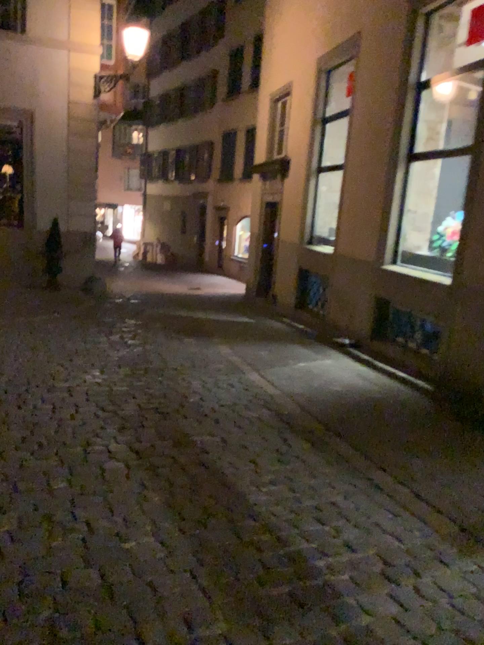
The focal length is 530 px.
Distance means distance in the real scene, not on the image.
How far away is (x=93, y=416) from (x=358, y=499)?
1.97 meters

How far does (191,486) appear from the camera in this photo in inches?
115

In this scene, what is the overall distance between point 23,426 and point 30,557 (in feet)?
4.99

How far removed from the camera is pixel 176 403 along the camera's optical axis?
4379 millimetres

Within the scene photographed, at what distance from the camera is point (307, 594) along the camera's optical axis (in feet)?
6.88

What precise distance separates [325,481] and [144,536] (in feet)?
4.10

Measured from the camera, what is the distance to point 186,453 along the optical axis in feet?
11.1

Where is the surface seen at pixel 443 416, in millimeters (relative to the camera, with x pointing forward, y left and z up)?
(4473, -1722, -853)

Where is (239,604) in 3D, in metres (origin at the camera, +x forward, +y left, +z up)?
(1.98, 0.01, -1.09)

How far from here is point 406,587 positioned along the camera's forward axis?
222 cm

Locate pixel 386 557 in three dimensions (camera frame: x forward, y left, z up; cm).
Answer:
(242, -67, -111)

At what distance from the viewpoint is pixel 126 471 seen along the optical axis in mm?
3014

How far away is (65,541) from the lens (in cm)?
226

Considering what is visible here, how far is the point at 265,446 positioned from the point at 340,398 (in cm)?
143

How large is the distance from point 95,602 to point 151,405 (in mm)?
2350

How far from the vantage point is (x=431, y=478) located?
10.9 ft

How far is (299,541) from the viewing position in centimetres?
247
